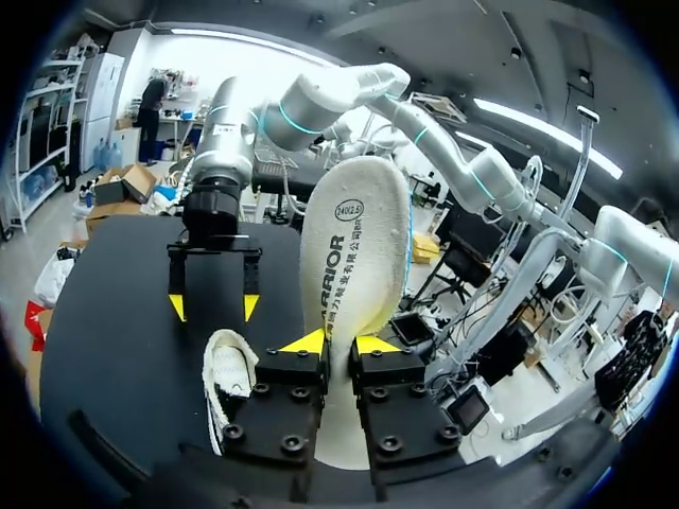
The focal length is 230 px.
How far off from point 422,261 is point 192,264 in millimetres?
2777

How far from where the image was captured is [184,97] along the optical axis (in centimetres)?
259.8

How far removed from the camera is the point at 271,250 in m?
0.604

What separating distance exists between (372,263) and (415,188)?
20.748 feet

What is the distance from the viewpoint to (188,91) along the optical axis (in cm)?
258.0

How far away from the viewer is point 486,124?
138.93 inches

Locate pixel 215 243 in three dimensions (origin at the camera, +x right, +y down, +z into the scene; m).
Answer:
(-0.162, -0.007, 0.257)

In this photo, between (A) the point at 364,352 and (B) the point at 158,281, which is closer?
(A) the point at 364,352

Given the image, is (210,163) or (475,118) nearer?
(210,163)

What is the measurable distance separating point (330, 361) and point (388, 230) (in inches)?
2.71

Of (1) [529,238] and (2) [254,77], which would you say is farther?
(1) [529,238]

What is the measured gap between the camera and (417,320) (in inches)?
48.64

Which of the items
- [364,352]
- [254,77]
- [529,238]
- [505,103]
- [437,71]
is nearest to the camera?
[364,352]

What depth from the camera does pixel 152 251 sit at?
0.404 meters

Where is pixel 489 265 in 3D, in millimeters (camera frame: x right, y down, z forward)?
(1003, 112, 1283)

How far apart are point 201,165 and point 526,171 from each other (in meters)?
0.993

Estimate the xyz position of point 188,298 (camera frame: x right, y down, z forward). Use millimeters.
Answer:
(-303, 98, 361)

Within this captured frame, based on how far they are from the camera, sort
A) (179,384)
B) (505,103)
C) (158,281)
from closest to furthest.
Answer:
1. (179,384)
2. (158,281)
3. (505,103)

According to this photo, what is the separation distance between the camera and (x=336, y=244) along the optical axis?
11.1cm

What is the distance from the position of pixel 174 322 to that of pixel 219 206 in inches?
10.37

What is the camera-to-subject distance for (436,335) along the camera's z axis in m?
1.164

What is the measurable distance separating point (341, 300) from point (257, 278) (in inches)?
8.11

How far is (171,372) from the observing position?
0.229m
